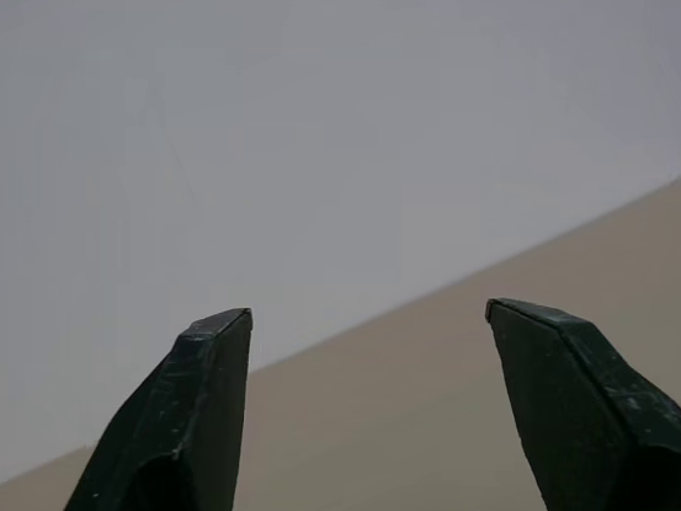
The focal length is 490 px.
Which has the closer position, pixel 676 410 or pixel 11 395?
pixel 676 410

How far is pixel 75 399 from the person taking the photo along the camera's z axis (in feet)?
1.698

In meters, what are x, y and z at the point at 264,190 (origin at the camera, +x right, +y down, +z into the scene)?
(-0.085, -0.073, 0.541)

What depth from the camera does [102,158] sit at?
48.4cm

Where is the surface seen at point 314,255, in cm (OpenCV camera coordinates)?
(-3.1, 0.0, 57.4)

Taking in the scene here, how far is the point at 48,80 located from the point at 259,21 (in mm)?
217

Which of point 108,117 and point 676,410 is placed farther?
point 108,117

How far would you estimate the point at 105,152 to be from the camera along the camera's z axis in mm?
484

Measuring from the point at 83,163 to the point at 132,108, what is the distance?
0.074 metres

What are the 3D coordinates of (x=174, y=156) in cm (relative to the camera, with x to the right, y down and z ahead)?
(-17.5, -10.4, 50.5)

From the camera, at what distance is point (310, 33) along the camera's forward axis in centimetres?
52.4

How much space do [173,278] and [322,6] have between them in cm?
33.7

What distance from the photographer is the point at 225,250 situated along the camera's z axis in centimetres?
54.0

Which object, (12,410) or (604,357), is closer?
(604,357)

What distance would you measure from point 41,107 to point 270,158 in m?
0.230

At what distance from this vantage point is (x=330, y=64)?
1.762ft

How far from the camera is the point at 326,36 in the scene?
1.738 feet

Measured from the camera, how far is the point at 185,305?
0.536 metres

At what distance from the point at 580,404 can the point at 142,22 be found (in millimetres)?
528

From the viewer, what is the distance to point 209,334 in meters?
0.077

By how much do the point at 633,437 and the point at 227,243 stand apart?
50.7 centimetres
